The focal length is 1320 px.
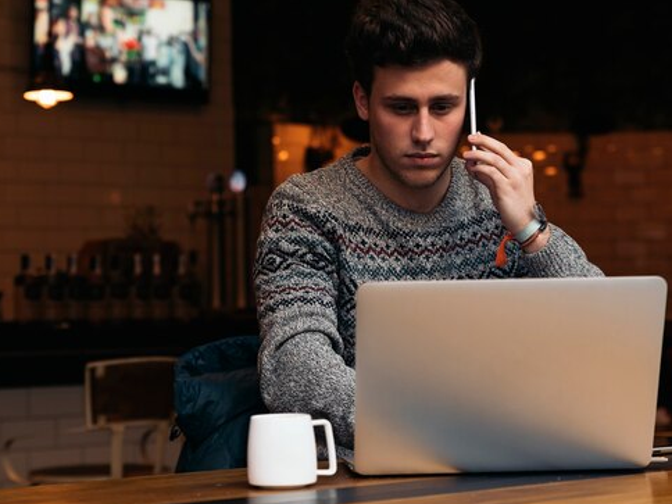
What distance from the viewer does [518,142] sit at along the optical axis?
26.9 feet

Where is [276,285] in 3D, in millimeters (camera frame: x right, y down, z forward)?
(-96, 54, 2154)

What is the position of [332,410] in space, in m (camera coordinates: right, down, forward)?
(-0.01, 0.23, 1.95)

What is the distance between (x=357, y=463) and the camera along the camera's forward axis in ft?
5.61

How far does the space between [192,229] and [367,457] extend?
5.71 metres

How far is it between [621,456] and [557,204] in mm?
6640

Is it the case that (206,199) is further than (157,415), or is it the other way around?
(206,199)

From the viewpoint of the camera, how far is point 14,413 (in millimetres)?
5057

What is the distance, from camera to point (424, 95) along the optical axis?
86.5 inches

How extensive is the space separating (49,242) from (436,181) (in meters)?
4.89

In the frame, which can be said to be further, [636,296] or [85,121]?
[85,121]

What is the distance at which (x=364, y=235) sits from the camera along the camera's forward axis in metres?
2.28

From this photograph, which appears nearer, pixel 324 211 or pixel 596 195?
pixel 324 211

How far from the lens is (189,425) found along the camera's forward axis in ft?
6.72

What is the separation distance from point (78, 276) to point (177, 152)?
1.56 meters

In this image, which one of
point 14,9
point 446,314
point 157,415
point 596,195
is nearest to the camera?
point 446,314

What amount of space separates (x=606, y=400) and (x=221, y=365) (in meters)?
0.74

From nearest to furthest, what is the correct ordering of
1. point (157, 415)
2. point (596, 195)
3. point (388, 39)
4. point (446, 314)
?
point (446, 314) → point (388, 39) → point (157, 415) → point (596, 195)

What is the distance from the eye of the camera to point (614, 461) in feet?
5.72

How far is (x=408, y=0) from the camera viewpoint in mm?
2224

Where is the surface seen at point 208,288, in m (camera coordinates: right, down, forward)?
(-0.69, 0.20, 7.18)

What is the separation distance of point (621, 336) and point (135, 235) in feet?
16.8

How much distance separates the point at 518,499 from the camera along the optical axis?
1.55m
